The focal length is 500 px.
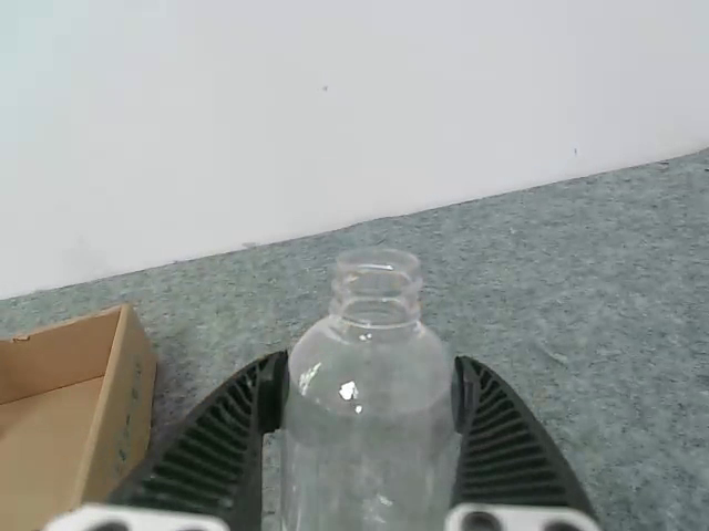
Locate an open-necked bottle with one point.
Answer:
(371, 333)

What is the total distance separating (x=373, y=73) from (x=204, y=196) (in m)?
0.182

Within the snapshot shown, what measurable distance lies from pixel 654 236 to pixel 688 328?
109 millimetres

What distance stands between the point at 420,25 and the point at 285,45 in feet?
0.360

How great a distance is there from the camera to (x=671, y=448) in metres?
0.250

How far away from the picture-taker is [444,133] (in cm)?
45.5

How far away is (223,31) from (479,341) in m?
0.296

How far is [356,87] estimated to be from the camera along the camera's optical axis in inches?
16.54

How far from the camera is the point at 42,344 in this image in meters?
0.324

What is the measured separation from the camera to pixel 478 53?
0.424 m

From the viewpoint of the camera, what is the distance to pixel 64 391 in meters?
0.340

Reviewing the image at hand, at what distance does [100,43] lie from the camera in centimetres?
36.9

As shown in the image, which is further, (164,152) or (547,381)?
(164,152)

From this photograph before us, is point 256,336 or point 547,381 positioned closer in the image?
point 547,381

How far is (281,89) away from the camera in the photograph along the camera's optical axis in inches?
16.14

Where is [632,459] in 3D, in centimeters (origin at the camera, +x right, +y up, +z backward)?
(13.2, -9.6, -24.9)

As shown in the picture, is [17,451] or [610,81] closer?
[17,451]

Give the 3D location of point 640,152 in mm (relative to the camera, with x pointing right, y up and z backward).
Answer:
(275, 114, -500)
